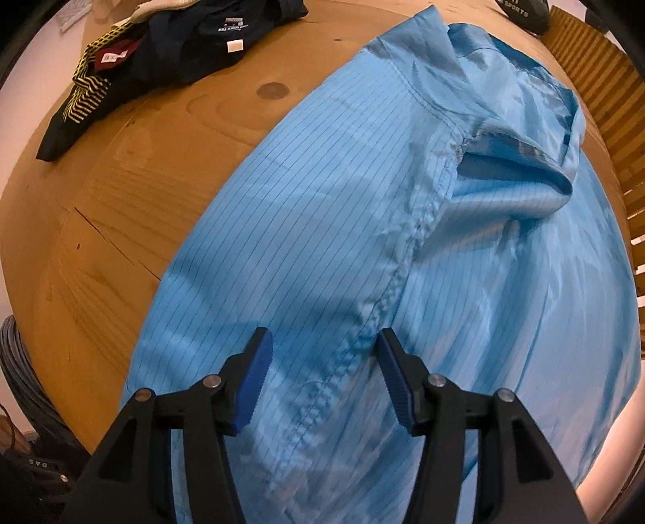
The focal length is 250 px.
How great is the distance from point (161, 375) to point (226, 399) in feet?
0.230

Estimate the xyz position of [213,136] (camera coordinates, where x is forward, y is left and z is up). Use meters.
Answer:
(0.144, 0.076, 0.090)

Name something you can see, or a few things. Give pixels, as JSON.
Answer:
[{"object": "round wooden table", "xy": [121, 194]}]

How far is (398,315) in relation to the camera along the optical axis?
122mm

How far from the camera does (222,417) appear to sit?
61 millimetres

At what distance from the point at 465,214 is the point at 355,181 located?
0.225ft

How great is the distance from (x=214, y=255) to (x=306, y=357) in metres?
0.069

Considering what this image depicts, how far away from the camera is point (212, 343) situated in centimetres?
11.4

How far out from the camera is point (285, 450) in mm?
105

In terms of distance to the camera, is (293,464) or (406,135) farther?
(406,135)

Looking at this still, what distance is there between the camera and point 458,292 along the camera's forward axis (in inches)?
4.89

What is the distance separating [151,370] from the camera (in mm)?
107

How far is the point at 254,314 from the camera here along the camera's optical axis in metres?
0.117

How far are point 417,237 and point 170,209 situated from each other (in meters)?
0.147

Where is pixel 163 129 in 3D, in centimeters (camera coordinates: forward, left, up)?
(14.5, 12.7, 10.9)

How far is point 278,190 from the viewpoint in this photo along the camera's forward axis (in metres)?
0.126
